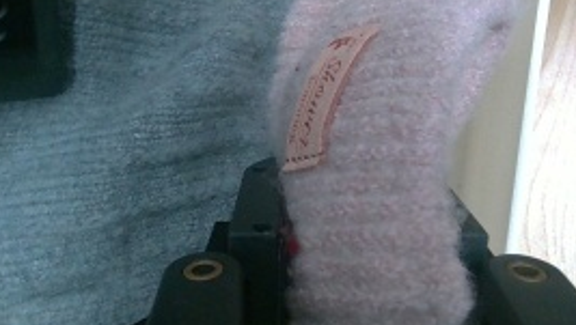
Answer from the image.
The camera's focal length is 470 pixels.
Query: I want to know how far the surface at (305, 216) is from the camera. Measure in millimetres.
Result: I'd say 85 millimetres.
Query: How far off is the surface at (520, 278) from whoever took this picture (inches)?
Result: 2.7 inches or so.
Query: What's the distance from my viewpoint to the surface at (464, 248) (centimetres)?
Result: That's 7.7 centimetres.
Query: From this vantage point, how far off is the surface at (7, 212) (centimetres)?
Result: 9.8 centimetres.
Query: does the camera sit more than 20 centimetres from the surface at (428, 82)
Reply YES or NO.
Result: NO
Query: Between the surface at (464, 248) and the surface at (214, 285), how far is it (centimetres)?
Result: Roughly 4.2 centimetres in a straight line.
